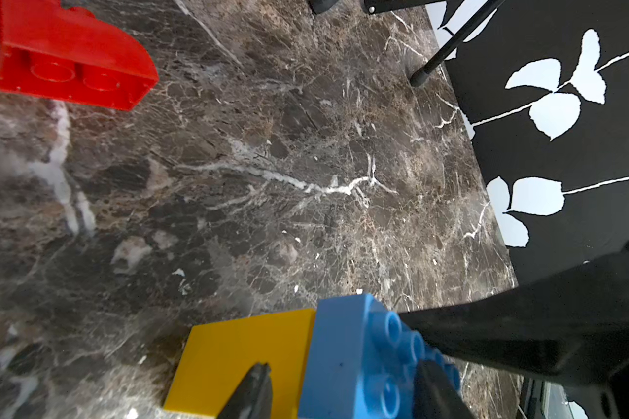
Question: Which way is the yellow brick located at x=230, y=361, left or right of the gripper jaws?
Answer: left

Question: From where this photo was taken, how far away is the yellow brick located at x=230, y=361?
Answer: 121 millimetres

